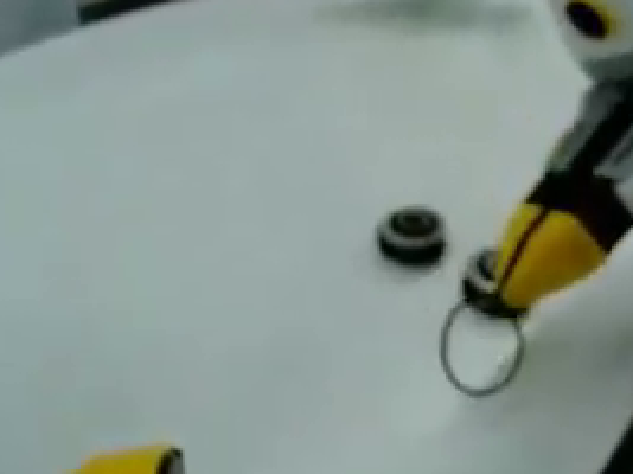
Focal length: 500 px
Which one is closer to the lens, the point at (x=591, y=449) or the point at (x=188, y=332), in this image?
A) the point at (x=188, y=332)
B) the point at (x=591, y=449)
B

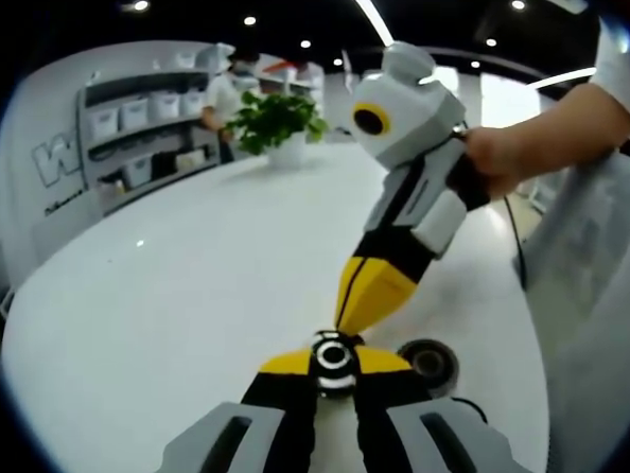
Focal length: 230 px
Which one is closer to the lens, the point at (x=140, y=231) or the point at (x=435, y=151), in this image?
A) the point at (x=435, y=151)
B) the point at (x=140, y=231)
A

